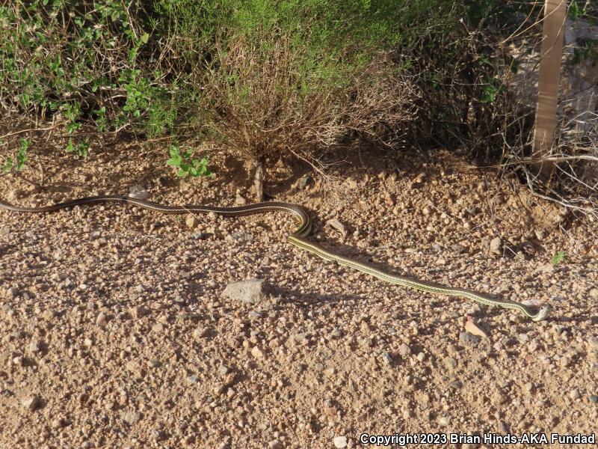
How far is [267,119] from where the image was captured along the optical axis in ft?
20.9

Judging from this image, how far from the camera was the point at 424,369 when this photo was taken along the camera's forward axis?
456 centimetres

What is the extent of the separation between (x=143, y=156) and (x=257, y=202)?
52.8 inches

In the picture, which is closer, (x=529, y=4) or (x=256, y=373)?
(x=256, y=373)

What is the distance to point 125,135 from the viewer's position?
7207mm

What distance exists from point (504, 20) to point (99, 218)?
4.47 meters

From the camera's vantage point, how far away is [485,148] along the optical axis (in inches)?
279

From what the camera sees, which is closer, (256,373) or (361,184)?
(256,373)

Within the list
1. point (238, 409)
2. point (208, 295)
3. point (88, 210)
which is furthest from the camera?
point (88, 210)

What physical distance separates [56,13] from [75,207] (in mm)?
1791

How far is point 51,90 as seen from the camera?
255 inches

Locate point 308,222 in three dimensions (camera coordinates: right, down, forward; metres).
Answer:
(0.09, -0.02, 6.46)

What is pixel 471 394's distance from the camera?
441cm

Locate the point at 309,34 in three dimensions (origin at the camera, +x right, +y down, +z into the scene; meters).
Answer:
(0.09, -1.68, 5.95)

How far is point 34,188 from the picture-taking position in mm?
6562

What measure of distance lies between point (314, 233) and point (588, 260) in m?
2.61

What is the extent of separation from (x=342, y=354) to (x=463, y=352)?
859mm

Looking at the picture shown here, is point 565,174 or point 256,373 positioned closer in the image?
point 256,373

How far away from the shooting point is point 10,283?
5.05 meters

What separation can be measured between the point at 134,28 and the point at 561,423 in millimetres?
5028

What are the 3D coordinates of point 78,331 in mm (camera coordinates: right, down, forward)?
(-1527, 737, 4648)

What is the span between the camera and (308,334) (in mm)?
4770

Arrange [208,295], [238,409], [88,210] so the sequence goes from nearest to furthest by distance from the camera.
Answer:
[238,409], [208,295], [88,210]
